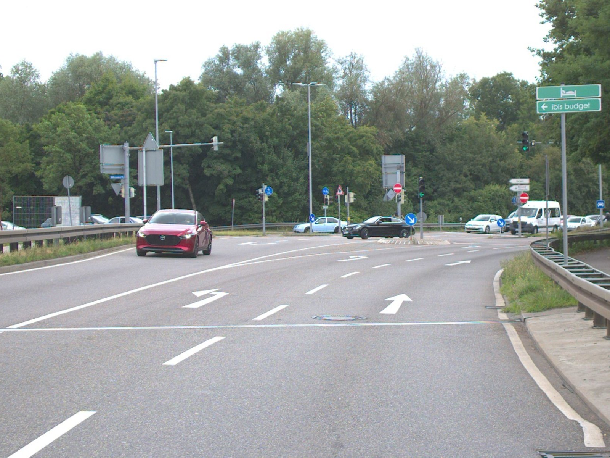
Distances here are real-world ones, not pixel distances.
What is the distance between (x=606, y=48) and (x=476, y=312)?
25.3 meters

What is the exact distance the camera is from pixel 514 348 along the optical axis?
14.9m

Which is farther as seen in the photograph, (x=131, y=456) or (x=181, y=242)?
(x=181, y=242)

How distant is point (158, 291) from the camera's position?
23.4 m

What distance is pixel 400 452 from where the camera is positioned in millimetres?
8321

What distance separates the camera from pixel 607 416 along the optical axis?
9.88 meters

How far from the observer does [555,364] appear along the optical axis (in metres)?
13.5

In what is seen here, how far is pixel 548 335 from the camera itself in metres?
16.1

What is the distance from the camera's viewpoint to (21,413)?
31.0 ft

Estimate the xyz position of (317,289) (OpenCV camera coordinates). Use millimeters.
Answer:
(238, 1154, 25251)

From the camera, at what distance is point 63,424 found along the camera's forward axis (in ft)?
29.4

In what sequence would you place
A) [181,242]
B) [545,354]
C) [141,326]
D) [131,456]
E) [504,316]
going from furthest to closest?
[181,242]
[504,316]
[141,326]
[545,354]
[131,456]

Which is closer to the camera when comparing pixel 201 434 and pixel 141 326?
pixel 201 434

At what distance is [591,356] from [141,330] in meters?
5.54

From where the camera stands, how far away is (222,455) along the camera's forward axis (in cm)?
807

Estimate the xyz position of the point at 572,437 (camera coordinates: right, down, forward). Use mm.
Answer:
(1827, 1418, 8930)

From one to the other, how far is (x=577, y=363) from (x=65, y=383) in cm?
512

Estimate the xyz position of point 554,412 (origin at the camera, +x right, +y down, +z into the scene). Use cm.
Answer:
(193, 140, 1007)

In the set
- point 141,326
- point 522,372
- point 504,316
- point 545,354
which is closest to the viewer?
point 522,372

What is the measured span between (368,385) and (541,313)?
846cm

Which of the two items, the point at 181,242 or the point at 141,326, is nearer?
the point at 141,326

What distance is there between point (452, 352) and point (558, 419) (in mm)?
4719

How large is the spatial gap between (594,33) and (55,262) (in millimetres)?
25921
